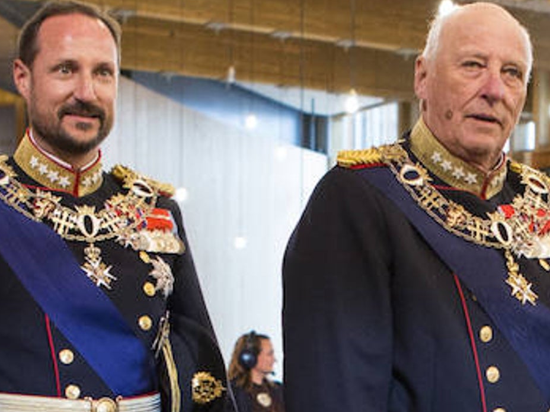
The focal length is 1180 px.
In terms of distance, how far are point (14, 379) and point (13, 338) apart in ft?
0.24

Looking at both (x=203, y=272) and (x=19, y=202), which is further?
(x=203, y=272)

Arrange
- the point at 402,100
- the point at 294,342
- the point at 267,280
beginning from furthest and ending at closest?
1. the point at 267,280
2. the point at 402,100
3. the point at 294,342

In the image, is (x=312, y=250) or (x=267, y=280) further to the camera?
(x=267, y=280)

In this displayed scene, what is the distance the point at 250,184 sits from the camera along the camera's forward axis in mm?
8062

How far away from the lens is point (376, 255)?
6.62ft

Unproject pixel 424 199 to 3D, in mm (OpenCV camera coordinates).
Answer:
(271, -11, 2148)

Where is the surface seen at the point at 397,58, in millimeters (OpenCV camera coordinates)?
(719, -865, 6943)

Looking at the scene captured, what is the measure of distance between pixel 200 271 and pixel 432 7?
2353mm

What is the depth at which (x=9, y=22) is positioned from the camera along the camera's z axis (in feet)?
27.2

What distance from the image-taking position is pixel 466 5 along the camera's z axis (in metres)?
2.19

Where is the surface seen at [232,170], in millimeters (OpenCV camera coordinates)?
(-294, -245, 8216)

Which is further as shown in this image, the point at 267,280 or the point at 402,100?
the point at 267,280

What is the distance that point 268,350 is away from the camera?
6672mm

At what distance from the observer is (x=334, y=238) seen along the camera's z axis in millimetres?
2035

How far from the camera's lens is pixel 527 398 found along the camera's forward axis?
2.03 m

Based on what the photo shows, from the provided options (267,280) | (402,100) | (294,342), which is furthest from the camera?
(267,280)

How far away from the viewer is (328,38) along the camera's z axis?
7769 mm

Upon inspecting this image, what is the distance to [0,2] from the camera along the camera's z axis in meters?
7.98

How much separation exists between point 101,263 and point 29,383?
27cm

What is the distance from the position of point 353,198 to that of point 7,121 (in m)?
8.66

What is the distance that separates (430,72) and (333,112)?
16.5 ft

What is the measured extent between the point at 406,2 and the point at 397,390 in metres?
6.14
